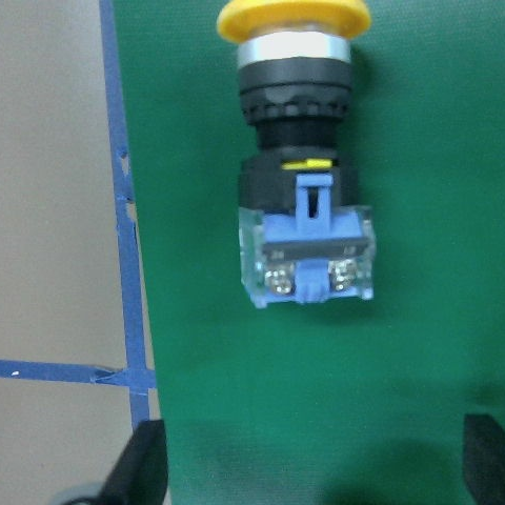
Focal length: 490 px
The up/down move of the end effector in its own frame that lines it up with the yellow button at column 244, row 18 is 4.7 inches up.
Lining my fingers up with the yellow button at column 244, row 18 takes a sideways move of 0.8 inches left.
